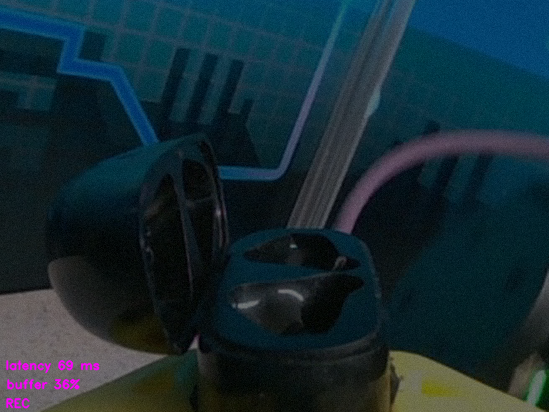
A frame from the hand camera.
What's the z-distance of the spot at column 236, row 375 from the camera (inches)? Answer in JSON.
{"value_in": 2.5}
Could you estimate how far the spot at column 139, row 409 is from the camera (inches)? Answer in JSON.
{"value_in": 3.0}
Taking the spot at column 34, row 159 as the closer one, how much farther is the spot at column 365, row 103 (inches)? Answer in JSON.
{"value_in": 10.8}
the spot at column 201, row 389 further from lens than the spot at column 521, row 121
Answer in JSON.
{"value": false}
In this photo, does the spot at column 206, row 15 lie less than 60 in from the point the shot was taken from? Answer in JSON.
{"value": true}
